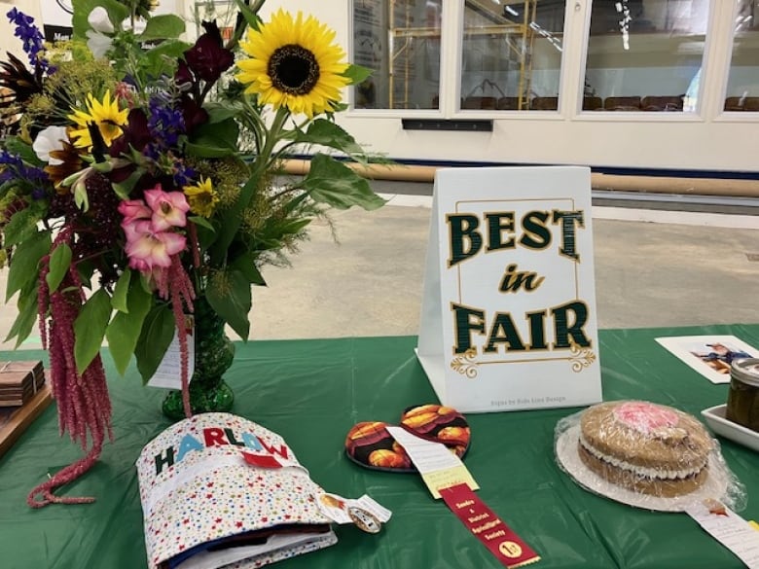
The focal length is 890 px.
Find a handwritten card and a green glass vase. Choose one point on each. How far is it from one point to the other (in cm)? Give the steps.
Handwritten card: pixel (434, 462), depth ~ 111.5 cm
Green glass vase: pixel (205, 367), depth ~ 118.1 cm
Offset in the image plane ~ 32.0 cm
Depth offset = 118.1 - 111.5 = 6.6 cm
Distance = sqrt(offset in the image plane**2 + depth offset**2) = sqrt(32.0**2 + 6.6**2) = 32.7 cm
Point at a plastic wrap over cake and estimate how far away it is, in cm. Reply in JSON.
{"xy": [645, 455], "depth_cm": 105.6}
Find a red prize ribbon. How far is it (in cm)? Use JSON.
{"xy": [488, 527], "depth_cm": 101.9}
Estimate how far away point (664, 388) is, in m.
1.346
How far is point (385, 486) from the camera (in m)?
1.082
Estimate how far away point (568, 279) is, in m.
1.302
